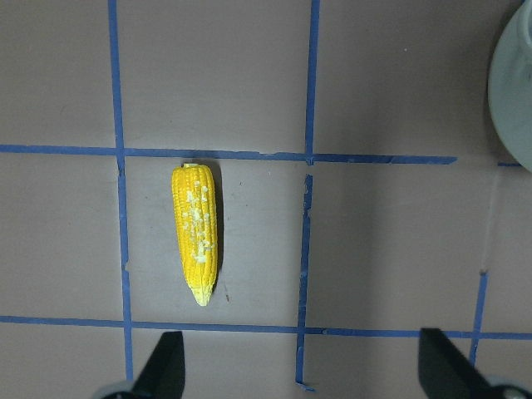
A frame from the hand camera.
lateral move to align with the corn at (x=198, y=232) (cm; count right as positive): -9.7
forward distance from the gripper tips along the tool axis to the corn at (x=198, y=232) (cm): 29.5
